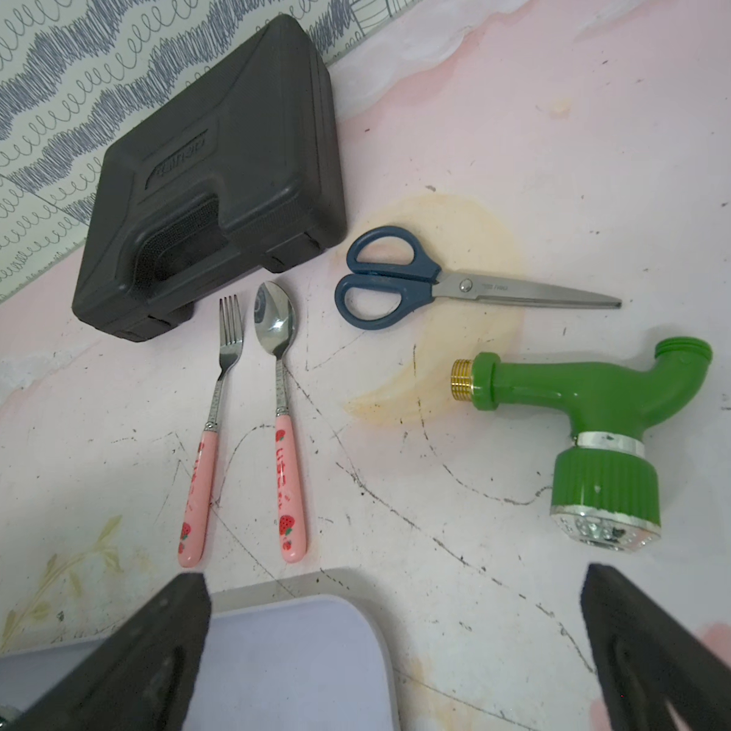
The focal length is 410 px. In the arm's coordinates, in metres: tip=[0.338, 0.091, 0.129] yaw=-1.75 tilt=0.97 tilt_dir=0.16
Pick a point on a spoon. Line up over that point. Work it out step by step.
Spoon: at (271, 303)
Going straight down, the gripper lands at: (501, 578)
Offset right in the picture: about -0.142 m
Offset up in the picture: about 0.161 m
Picture right, in the arm's axes = (cos(yaw), sin(yaw)) = (cos(-1.75), sin(-1.75)) = (-0.178, -0.984)
Picture up, in the arm's axes = (-sin(yaw), cos(yaw)) = (0.984, -0.178)
Move = offset right * picture right + offset up * picture up = -0.142 * (-0.178, -0.984) + 0.161 * (0.984, -0.178) = (0.184, 0.111) m
New position = tip + move = (0.338, 0.091) + (0.184, 0.111) = (0.522, 0.202) m
Length of the move = sqrt(0.184^2 + 0.111^2) = 0.215 m
Lined up before moving (within 0.02 m)? 0.215 >= 0.02, so no
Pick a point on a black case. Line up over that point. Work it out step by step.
Black case: at (219, 196)
Going straight down, the gripper lands at: (501, 578)
Offset right in the picture: about -0.154 m
Offset up in the picture: about 0.216 m
Picture right, in the arm's axes = (cos(yaw), sin(yaw)) = (cos(-1.75), sin(-1.75)) = (-0.178, -0.984)
Picture up, in the arm's axes = (-sin(yaw), cos(yaw)) = (0.984, -0.178)
Move = offset right * picture right + offset up * picture up = -0.154 * (-0.178, -0.984) + 0.216 * (0.984, -0.178) = (0.240, 0.113) m
New position = tip + move = (0.338, 0.091) + (0.240, 0.113) = (0.578, 0.204) m
Length of the move = sqrt(0.240^2 + 0.113^2) = 0.265 m
Lined up before moving (within 0.02 m)? 0.265 >= 0.02, so no
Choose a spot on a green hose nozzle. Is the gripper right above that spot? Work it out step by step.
Green hose nozzle: at (613, 399)
Going straight down, the gripper lands at: (501, 578)
Offset right in the picture: about 0.058 m
Offset up in the picture: about 0.063 m
Picture right, in the arm's axes = (cos(yaw), sin(yaw)) = (cos(-1.75), sin(-1.75)) = (-0.178, -0.984)
Picture up, in the arm's axes = (-sin(yaw), cos(yaw)) = (0.984, -0.178)
Move = offset right * picture right + offset up * picture up = 0.058 * (-0.178, -0.984) + 0.063 * (0.984, -0.178) = (0.052, -0.068) m
New position = tip + move = (0.338, 0.091) + (0.052, -0.068) = (0.390, 0.023) m
Length of the move = sqrt(0.052^2 + (-0.068)^2) = 0.086 m
Lined up (within 0.02 m)? 0.086 >= 0.02, so no
